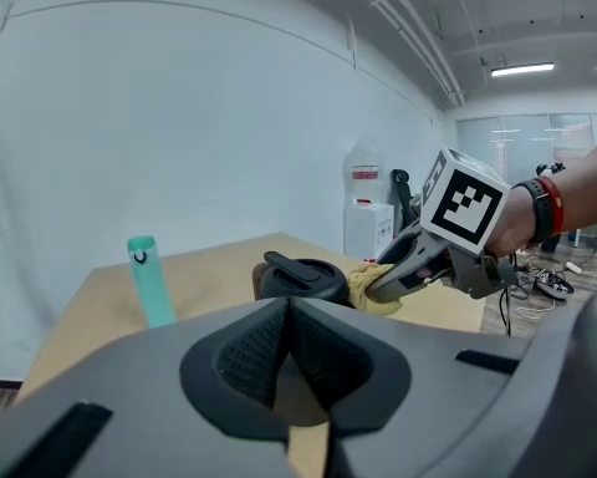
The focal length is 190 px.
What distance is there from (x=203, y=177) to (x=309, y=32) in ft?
4.759

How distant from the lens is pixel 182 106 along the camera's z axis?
690mm

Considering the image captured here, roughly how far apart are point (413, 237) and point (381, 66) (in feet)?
8.431

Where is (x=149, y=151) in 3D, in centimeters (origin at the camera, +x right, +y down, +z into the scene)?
(-69.0, -38.2, 66.6)

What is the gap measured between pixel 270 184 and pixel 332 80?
1072 millimetres

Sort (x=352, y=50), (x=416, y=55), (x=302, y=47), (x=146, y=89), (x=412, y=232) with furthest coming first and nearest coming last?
(x=416, y=55) > (x=352, y=50) > (x=302, y=47) > (x=146, y=89) > (x=412, y=232)

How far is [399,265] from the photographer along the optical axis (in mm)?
213

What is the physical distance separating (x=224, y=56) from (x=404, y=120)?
236.6 centimetres

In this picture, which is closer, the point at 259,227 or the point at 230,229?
the point at 230,229

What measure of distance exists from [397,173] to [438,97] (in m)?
3.446

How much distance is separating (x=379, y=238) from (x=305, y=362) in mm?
1465

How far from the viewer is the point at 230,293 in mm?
550

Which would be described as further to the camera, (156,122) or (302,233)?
(302,233)

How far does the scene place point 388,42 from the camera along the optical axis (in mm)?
1653

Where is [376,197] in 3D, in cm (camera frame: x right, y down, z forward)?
(62.3, -31.9, 142.8)

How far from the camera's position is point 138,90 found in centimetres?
54.0

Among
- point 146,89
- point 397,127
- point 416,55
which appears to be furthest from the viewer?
point 416,55

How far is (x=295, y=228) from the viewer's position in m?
1.273

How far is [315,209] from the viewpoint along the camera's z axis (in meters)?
1.350

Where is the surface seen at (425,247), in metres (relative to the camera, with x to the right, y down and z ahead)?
(0.136, 0.012, 0.185)

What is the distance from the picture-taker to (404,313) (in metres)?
0.427

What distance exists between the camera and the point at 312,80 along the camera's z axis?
1.099m
